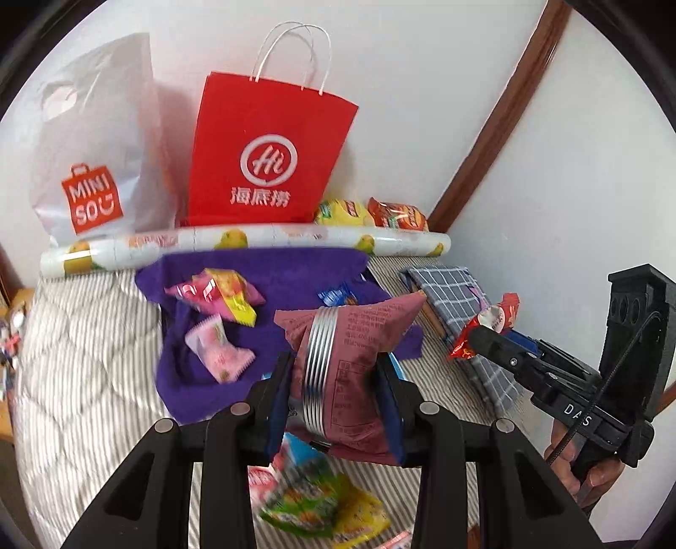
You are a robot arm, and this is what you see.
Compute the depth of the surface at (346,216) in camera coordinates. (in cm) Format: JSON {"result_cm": 52.7}
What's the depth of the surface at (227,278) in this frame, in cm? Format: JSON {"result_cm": 27.7}
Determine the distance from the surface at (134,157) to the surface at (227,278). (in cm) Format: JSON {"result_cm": 20.4}
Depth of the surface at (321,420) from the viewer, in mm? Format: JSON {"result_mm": 94}
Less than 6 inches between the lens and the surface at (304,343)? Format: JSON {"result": true}
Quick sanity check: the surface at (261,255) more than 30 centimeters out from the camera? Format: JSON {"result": true}
